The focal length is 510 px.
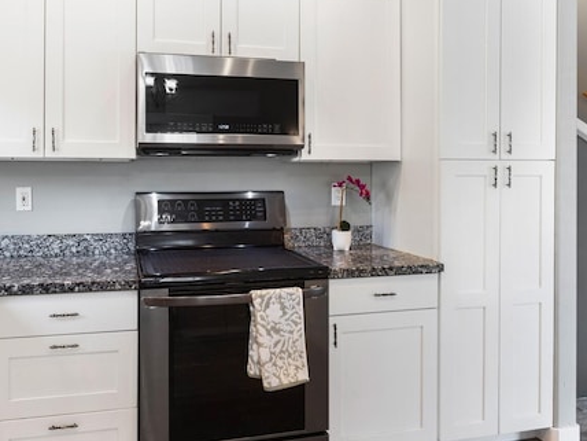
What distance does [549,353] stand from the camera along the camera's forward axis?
8.24ft

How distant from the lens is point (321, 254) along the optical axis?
247 centimetres

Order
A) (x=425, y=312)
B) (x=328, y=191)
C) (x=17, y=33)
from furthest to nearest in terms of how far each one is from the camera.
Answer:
(x=328, y=191) → (x=425, y=312) → (x=17, y=33)

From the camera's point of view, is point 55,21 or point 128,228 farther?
point 128,228

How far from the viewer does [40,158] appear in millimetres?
2011

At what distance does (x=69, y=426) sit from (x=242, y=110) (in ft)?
4.65

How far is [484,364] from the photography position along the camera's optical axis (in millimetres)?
2386

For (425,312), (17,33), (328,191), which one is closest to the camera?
(17,33)

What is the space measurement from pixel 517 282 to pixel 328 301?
943 mm

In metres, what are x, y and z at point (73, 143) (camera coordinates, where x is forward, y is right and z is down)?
(2.02, -0.91, -0.32)

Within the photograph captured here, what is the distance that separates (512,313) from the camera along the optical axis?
243 cm

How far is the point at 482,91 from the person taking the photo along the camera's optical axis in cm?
233

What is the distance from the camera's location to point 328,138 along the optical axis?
94.9 inches

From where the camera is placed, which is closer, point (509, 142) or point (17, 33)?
point (17, 33)

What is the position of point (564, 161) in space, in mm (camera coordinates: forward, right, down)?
(2495, 1239, -274)

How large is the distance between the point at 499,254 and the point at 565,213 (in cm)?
39

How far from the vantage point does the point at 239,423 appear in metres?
1.95

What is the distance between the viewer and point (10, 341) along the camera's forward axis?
1.71 m

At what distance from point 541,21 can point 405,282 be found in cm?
135

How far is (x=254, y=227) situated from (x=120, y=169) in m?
0.71

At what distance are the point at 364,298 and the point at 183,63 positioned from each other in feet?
4.06

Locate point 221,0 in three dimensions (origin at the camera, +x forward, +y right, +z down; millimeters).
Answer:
(2205, -319, -969)

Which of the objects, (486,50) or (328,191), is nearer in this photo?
(486,50)
